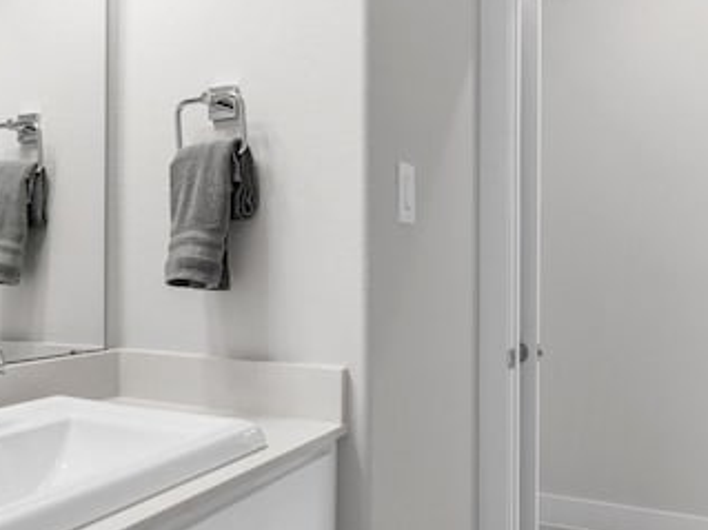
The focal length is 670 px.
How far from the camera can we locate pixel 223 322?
136cm

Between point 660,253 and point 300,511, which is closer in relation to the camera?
point 300,511

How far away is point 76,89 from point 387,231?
737 millimetres

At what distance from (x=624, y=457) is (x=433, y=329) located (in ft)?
5.79

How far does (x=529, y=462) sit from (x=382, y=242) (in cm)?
113

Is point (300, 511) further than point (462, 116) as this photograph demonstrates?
No

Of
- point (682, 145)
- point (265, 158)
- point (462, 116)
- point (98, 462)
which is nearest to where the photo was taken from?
point (98, 462)

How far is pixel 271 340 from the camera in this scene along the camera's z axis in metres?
1.31

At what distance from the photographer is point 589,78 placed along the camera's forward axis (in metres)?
2.89

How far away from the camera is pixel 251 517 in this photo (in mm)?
988

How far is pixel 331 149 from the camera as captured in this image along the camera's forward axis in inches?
48.8

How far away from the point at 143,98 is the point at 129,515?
95cm

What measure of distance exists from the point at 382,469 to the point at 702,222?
204 cm

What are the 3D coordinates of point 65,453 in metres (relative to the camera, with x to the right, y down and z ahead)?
(-0.47, 0.31, 1.13)

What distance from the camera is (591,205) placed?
2903 mm

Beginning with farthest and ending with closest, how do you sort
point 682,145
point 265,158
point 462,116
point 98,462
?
point 682,145
point 462,116
point 265,158
point 98,462

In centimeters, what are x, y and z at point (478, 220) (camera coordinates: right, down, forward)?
(35, -12, 184)

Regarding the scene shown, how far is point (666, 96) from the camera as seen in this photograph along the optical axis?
274cm

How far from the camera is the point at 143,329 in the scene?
4.81ft

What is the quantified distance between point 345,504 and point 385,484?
0.30 feet

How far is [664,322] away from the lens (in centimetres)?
276

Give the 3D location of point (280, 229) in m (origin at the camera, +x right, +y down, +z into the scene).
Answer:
(-0.14, -0.07, 1.30)

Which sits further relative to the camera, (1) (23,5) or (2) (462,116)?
(2) (462,116)
